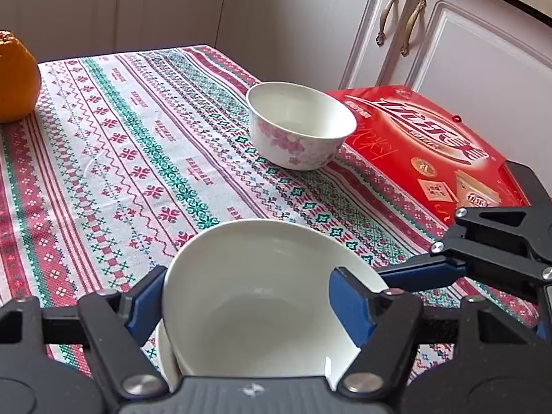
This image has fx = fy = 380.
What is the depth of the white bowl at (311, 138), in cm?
33.3
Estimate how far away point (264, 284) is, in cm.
18.5
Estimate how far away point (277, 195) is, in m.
0.328
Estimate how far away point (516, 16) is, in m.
0.532
